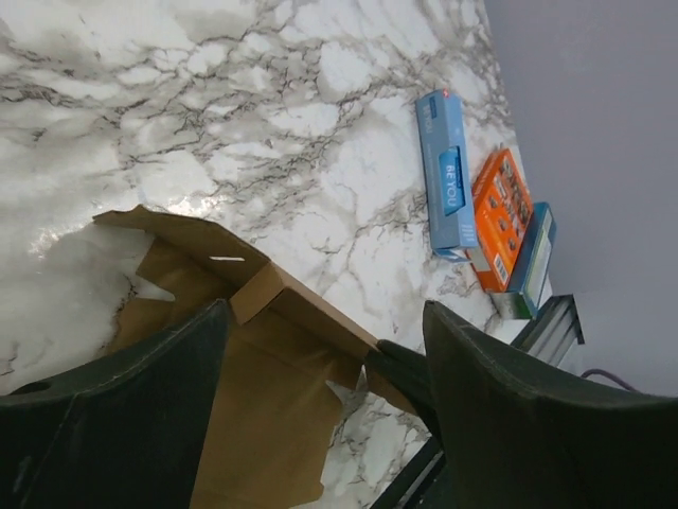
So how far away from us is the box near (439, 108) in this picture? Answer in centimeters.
41.1 centimeters.

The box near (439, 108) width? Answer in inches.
1.8 inches.

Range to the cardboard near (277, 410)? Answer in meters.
0.257 meters.

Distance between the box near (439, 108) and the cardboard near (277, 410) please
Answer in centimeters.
31.9 centimeters.

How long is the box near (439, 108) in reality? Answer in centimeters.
17.2 centimeters.

